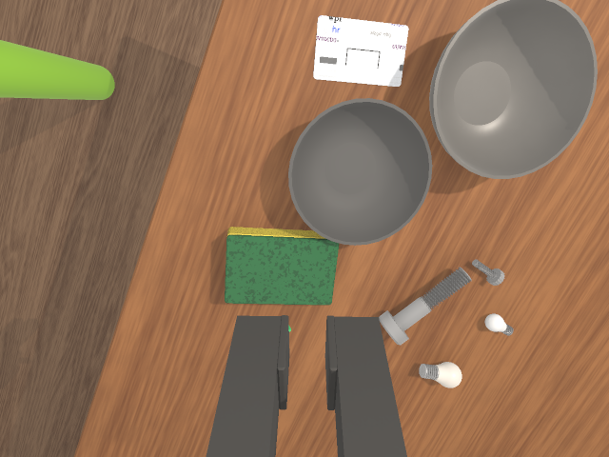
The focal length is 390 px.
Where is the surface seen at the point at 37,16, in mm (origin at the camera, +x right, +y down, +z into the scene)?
(-680, -539, 1001)

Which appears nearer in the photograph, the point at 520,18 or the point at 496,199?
the point at 520,18

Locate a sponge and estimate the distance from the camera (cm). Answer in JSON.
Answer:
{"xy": [279, 267], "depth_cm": 38.7}

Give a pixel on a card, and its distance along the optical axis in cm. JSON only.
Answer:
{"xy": [360, 51], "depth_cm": 36.7}

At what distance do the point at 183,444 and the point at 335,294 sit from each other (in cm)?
26.2

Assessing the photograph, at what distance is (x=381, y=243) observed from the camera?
429 millimetres

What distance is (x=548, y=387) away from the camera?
20.68 inches

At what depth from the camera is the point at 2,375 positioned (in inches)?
50.41

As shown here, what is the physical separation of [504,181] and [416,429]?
0.336m

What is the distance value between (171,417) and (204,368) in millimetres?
76

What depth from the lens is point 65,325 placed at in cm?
125.7

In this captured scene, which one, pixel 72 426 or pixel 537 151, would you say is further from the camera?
pixel 72 426

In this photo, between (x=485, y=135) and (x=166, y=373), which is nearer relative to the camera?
(x=485, y=135)

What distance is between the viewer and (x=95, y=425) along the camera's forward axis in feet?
1.476

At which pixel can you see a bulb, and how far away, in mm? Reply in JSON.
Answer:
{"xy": [442, 373], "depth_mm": 465}

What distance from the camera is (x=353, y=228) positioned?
394 mm

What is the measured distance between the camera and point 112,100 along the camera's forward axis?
42.59 inches

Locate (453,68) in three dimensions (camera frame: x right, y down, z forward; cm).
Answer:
(14.3, -15.4, 37.7)

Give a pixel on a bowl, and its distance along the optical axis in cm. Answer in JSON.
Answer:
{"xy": [360, 171], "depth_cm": 39.8}

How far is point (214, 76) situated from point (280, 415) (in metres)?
0.390

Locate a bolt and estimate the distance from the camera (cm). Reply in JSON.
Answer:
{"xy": [422, 306], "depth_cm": 42.9}

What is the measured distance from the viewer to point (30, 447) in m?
1.374
